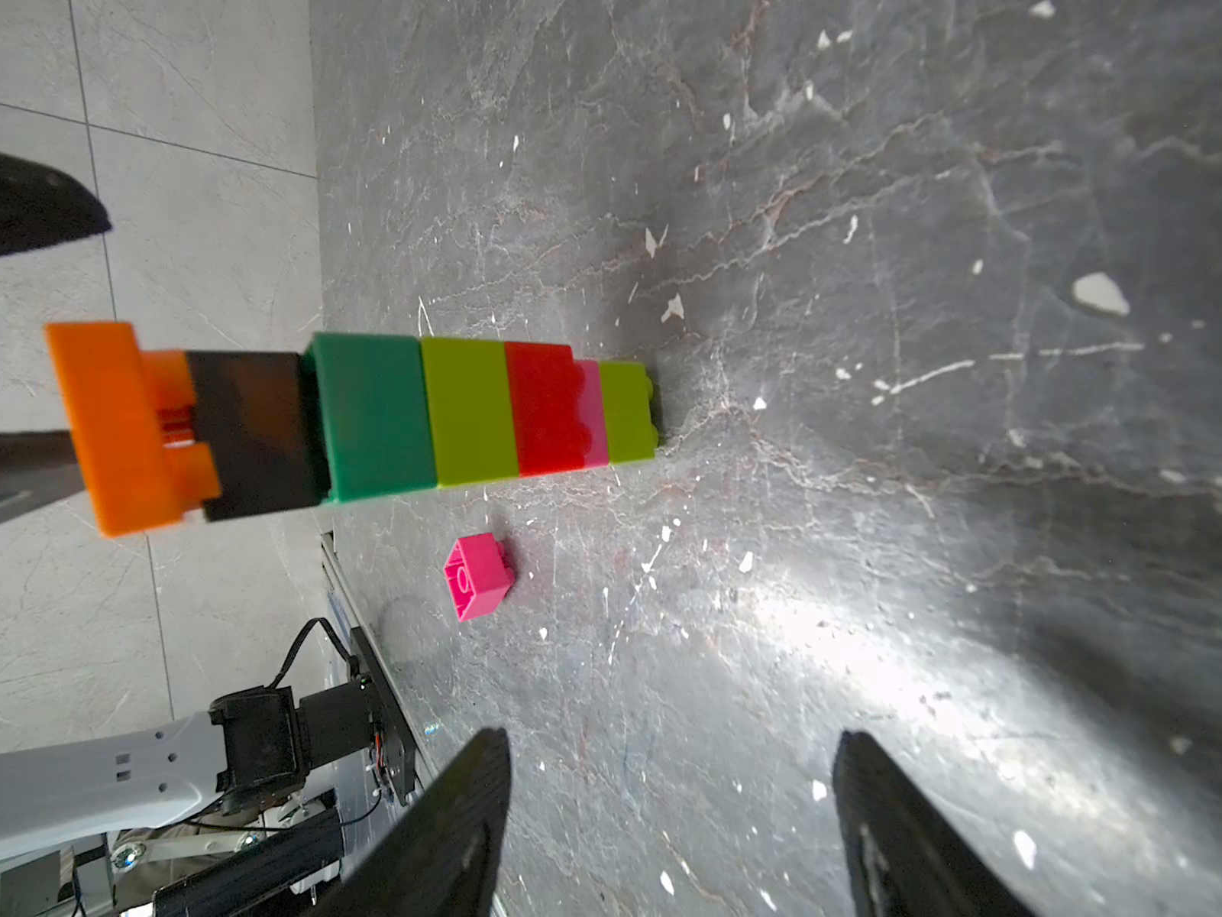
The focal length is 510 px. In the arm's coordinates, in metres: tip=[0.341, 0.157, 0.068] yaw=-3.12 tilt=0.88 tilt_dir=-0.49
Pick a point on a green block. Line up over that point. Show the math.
Green block: at (366, 367)
Where the gripper would land: (845, 655)
Gap right in the picture ≈ -0.056 m
Gap up in the picture ≈ 0.066 m
Picture right, in the arm's axes = (cos(yaw), sin(yaw)) = (cos(-3.12), sin(-3.12)) = (-1.000, -0.022)
Picture up, in the arm's axes = (-sin(yaw), cos(yaw)) = (0.022, -1.000)
Move = gap right × picture right + gap up × picture up = -0.056 × (-1.000, -0.022) + 0.066 × (0.022, -1.000) = (0.057, -0.065) m
New position = tip + move = (0.341, 0.157) + (0.057, -0.065) = (0.398, 0.092) m
Length of the move = √(0.057² + (-0.065)²) = 0.086 m
Lined up before the move (within 0.02 m)? 0.086 ≥ 0.02, so no
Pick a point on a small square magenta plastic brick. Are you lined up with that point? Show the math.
Small square magenta plastic brick: at (479, 578)
Where the gripper would land: (845, 655)
Gap right in the picture ≈ -0.191 m
Gap up in the picture ≈ -0.020 m (measured parallel to the ground, though from here the point appears above the landing spot)
Picture right, in the arm's axes = (cos(yaw), sin(yaw)) = (cos(-3.12), sin(-3.12)) = (-1.000, -0.022)
Picture up, in the arm's axes = (-sin(yaw), cos(yaw)) = (0.022, -1.000)
Move = gap right × picture right + gap up × picture up = -0.191 × (-1.000, -0.022) + (-0.020) × (0.022, -1.000) = (0.191, 0.024) m
New position = tip + move = (0.341, 0.157) + (0.191, 0.024) = (0.532, 0.181) m
Length of the move = √(0.191² + 0.024²) = 0.193 m
Lined up (within 0.02 m)? 0.193 ≥ 0.02, so no
